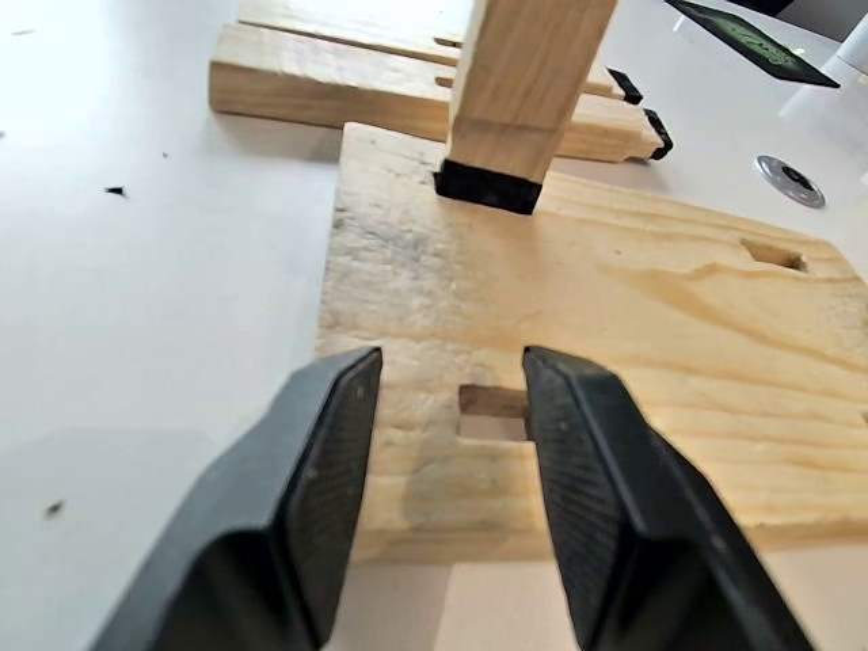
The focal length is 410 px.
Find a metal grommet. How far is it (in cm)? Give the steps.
Location: (784, 176)
Edge pixels: (757, 160), (824, 204)
Size in the image = sqrt((824 - 757)^2 + (204 - 160)^2) = 80 px
True size: about 5.5 cm
Depth = focal length * true size / size in the image = 410 * 5.5 / 80 = 28.2 cm
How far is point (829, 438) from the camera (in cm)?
13.4
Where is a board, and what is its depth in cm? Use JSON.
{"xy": [727, 319], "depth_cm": 15.8}
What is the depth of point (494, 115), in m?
0.145
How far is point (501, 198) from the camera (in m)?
0.163
